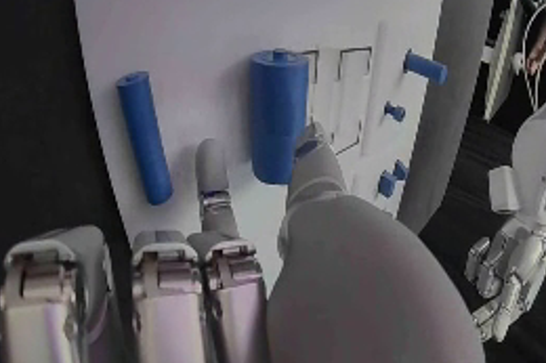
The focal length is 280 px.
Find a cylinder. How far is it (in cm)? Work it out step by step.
Pixel: (133, 89)
Edge pixels: (131, 75), (158, 202)
Apparent size = sqrt((158 - 131)^2 + (202 - 75)^2) = 130 px
True size: about 5.1 cm
Distance = focal length * true size / apparent size = 280 * 5.1 / 130 = 11.0 cm
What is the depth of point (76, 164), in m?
0.110
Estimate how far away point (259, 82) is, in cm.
14.3
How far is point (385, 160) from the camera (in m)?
0.328
